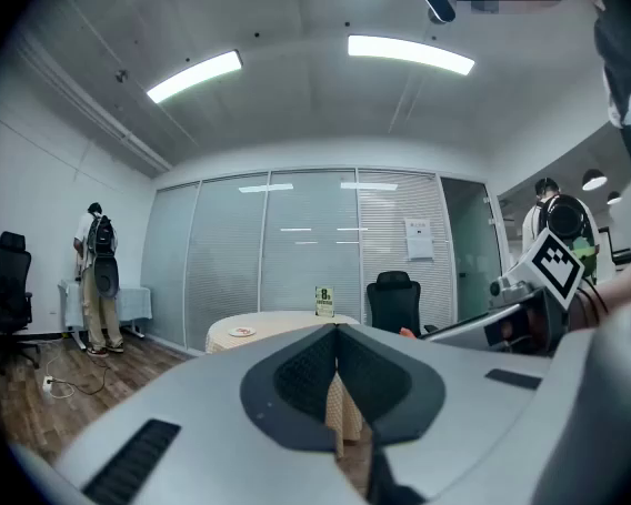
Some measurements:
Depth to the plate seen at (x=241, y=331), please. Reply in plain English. Seen from the camera, the plate seen at (x=241, y=331) lies at a depth of 3.0 ft.
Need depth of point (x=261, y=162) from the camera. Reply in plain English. Along the camera's viewing axis, point (x=261, y=162) is 6.7 ft out.
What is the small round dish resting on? The round table with a cream cloth
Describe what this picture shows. A wide-angle view from a gripper shows an office-like room with a round cloth-covered table, black office chairs, a glass partition wall, and a person with a backpack standing by a side table on the left.
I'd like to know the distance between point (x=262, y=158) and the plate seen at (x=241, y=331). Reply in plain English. The direct distance between point (x=262, y=158) and the plate seen at (x=241, y=331) works out to 6.9 ft.
